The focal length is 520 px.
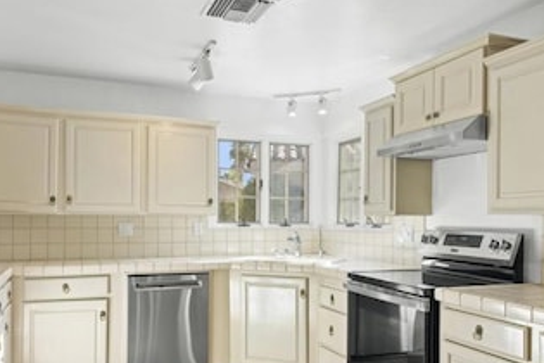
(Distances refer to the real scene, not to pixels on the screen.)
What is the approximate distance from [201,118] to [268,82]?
71 cm

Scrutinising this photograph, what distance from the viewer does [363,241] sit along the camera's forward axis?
4180 millimetres

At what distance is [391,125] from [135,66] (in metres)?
1.87

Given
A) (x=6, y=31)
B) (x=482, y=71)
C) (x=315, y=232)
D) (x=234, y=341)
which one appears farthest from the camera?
(x=315, y=232)

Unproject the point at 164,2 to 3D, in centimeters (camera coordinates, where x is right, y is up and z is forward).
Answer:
(-55, 91, 272)

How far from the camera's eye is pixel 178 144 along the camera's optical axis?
408 centimetres

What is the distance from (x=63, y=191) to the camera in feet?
12.1

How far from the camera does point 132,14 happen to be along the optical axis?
2882mm

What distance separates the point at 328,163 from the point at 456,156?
5.56 feet

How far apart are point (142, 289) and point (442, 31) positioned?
2592mm

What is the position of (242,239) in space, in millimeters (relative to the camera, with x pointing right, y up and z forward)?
(-268, -528, 4610)

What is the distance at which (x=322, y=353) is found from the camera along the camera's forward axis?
3.54 metres

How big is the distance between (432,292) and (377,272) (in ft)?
2.27

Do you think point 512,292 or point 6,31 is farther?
point 6,31

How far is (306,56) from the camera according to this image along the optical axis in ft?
11.8

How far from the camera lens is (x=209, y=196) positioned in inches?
163

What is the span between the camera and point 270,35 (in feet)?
10.5

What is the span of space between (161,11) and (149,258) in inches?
83.1

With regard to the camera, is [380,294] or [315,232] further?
[315,232]

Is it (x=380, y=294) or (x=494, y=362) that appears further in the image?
(x=380, y=294)

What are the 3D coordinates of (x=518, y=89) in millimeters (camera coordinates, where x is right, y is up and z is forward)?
(1124, 414, 2443)

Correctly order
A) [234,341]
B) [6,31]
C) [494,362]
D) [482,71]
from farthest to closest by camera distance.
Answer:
[234,341] → [6,31] → [482,71] → [494,362]

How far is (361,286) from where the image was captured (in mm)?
3020
